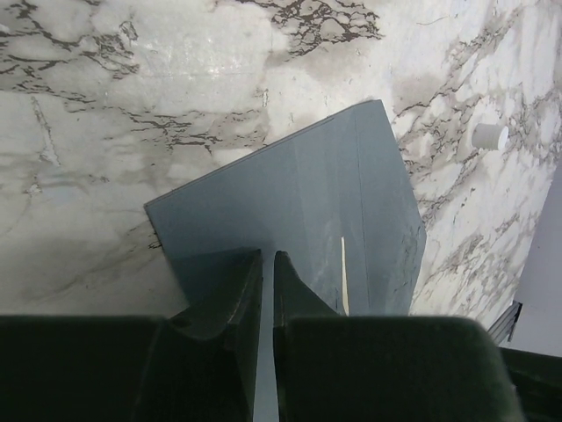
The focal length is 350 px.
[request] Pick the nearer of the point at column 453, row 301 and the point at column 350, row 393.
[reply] the point at column 350, row 393
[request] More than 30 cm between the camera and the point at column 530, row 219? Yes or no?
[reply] yes
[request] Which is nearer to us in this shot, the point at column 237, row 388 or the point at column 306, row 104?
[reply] the point at column 237, row 388
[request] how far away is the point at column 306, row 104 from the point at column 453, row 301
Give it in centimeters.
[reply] 33.1 cm
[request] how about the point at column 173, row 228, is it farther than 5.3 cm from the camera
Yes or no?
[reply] yes
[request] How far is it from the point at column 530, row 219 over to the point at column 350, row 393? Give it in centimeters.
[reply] 65.2 cm
